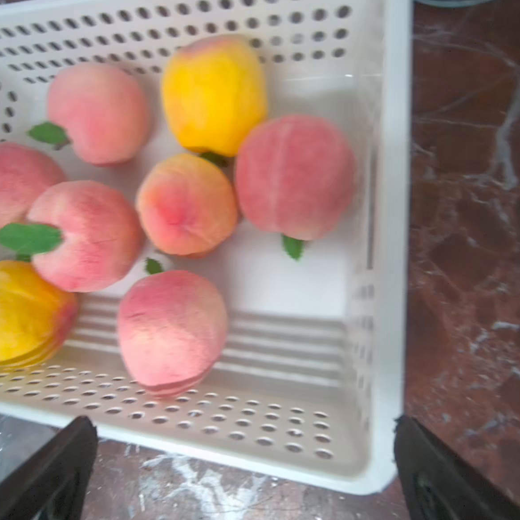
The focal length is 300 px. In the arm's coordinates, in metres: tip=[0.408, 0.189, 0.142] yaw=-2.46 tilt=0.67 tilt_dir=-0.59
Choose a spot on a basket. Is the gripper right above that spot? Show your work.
Basket: pixel (294, 407)
Going straight down, the gripper lands at: (285, 363)
Offset right in the picture ≈ 0.008 m
Offset up in the picture ≈ -0.026 m
Picture right, in the arm's axes = (cos(yaw), sin(yaw)) = (cos(-2.46), sin(-2.46)) = (-0.777, -0.630)
Picture up, in the arm's axes = (-sin(yaw), cos(yaw)) = (0.630, -0.777)
Move = offset right · picture right + offset up · picture up = 0.008 · (-0.777, -0.630) + (-0.026) · (0.630, -0.777) = (-0.023, 0.015) m
New position = tip + move = (0.408, 0.189) + (-0.023, 0.015) = (0.385, 0.204) m
Distance to move = √((-0.023)² + 0.015²) = 0.027 m
Lined up (within 0.02 m)? 0.027 ≥ 0.02, so no
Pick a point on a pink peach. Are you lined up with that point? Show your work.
Pink peach: pixel (90, 210)
Going straight down, the gripper lands at: (285, 363)
Offset right in the picture ≈ -0.122 m
Offset up in the picture ≈ 0.097 m
Picture right, in the arm's axes = (cos(yaw), sin(yaw)) = (cos(-2.46), sin(-2.46)) = (-0.777, -0.630)
Picture up, in the arm's axes = (-sin(yaw), cos(yaw)) = (0.630, -0.777)
Move = offset right · picture right + offset up · picture up = -0.122 · (-0.777, -0.630) + 0.097 · (0.630, -0.777) = (0.156, 0.001) m
New position = tip + move = (0.408, 0.189) + (0.156, 0.001) = (0.564, 0.190) m
Distance to move = √(0.156² + 0.001²) = 0.156 m
Lined up (within 0.02 m)? 0.156 ≥ 0.02, so no
